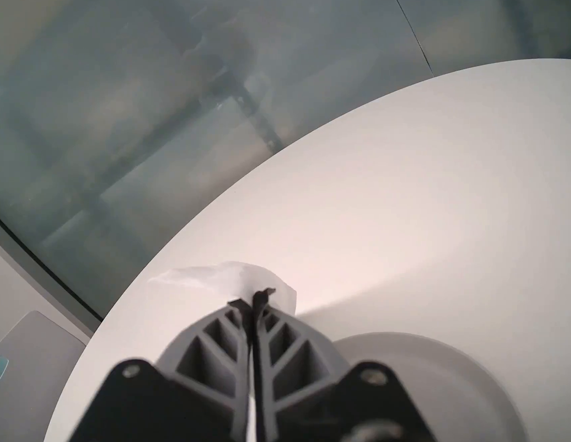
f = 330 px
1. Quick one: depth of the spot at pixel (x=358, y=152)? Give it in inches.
Maybe 21 in.
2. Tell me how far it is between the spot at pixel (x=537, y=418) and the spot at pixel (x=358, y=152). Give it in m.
Estimated: 0.44 m.
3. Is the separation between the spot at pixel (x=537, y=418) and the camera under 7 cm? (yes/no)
no
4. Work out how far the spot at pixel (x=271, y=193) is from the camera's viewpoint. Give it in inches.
Around 24 in.
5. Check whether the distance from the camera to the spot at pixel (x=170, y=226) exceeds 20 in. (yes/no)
yes
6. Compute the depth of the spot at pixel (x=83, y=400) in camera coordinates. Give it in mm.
It's 399 mm away.
